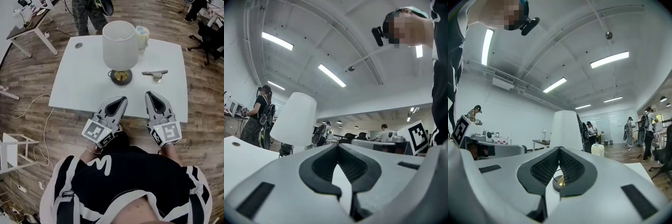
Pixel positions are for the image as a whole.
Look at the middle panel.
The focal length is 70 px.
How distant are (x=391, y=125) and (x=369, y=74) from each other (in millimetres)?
5357

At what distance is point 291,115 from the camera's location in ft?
0.633

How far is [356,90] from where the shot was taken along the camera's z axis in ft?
11.679

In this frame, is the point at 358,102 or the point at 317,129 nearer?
the point at 317,129

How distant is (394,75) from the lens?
199.0cm

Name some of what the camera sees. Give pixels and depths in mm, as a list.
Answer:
- shade (294,119): 194 mm

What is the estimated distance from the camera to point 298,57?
2.272 metres

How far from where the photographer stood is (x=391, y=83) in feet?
7.369

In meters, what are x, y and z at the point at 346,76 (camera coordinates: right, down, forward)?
(0.480, -1.652, 2.896)

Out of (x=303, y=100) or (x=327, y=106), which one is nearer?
(x=303, y=100)

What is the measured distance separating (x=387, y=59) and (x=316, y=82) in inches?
141.88

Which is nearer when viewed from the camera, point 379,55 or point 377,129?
point 379,55

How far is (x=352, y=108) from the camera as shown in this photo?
3.527 meters

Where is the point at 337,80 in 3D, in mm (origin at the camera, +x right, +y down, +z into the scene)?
(52, -1108, 2276)

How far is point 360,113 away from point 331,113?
2119mm

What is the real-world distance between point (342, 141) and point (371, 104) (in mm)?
2282

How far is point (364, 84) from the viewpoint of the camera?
309.7 cm

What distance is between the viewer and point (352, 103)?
359.1 centimetres
